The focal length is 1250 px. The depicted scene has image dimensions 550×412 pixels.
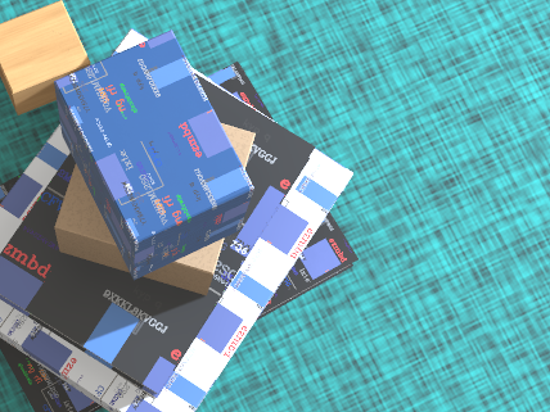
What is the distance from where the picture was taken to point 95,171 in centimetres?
58.7

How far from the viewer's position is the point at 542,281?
2.669 ft

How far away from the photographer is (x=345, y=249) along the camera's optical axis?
30.86 inches

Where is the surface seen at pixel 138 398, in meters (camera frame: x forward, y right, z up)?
(0.707, -0.078, -0.110)

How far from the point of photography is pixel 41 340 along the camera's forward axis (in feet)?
2.329

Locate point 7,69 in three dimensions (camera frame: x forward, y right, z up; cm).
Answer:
(76.7, -16.5, 8.4)

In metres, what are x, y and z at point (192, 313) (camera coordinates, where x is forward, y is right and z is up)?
(0.702, -0.047, -0.061)

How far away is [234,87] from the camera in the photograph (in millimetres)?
804

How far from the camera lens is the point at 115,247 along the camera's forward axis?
65.3 centimetres

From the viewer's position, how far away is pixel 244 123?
73.5 centimetres

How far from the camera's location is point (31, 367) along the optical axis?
0.741m

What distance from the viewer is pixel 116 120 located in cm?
58.2
